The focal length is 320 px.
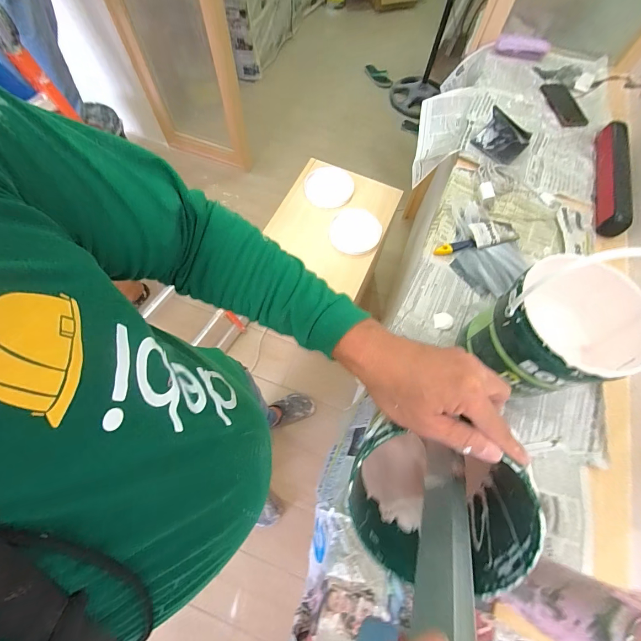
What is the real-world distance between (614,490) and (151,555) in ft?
2.27

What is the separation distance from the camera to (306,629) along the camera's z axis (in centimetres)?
48.8

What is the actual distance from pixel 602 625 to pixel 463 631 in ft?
0.67

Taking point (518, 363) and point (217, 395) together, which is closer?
point (217, 395)

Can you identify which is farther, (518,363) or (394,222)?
(394,222)

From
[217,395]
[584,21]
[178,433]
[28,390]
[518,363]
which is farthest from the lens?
[584,21]

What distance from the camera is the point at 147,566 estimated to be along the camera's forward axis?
0.751ft

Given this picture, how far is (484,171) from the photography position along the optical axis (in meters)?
0.79

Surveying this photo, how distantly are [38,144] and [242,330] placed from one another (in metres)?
1.34

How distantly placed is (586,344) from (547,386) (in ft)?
0.38

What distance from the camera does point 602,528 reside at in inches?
20.15

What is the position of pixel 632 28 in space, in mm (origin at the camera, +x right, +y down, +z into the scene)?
(1150, -1076, 1171)

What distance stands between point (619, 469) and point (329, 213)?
955mm

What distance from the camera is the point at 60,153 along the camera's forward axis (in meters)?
0.20

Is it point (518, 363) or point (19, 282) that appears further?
point (518, 363)

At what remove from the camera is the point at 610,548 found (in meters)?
0.49

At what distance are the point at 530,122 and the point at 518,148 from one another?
0.324 feet

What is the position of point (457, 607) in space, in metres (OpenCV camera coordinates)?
(0.094, 0.196, 0.218)

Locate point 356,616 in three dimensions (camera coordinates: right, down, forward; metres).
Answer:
(0.050, 0.412, 0.443)

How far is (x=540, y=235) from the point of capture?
72.2 centimetres

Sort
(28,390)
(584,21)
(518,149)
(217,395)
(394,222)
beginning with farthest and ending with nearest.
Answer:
(394,222) → (584,21) → (518,149) → (217,395) → (28,390)

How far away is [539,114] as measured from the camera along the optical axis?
0.88 metres

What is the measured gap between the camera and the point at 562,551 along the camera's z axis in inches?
18.79
